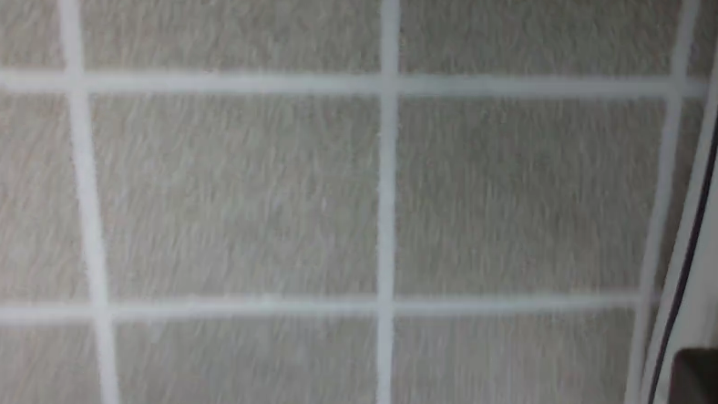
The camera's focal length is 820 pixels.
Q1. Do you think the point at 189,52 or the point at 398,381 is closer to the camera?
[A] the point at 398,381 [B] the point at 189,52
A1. B

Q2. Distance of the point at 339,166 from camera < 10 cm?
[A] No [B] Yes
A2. A

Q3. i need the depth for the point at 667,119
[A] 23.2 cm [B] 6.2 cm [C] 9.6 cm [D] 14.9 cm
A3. D

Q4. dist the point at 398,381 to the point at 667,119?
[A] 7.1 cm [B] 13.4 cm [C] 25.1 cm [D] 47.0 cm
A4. A

